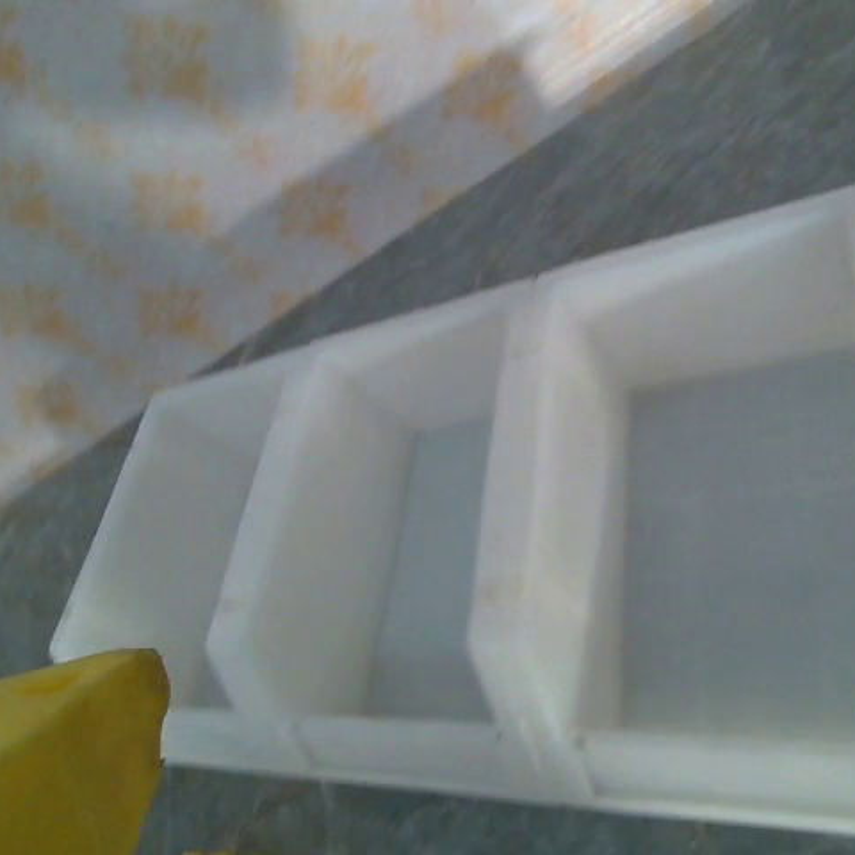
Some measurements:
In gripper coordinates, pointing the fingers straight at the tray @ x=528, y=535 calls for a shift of 0.3 centimetres right and 5.3 centimetres down.
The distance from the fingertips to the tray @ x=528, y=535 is 12.2 centimetres.
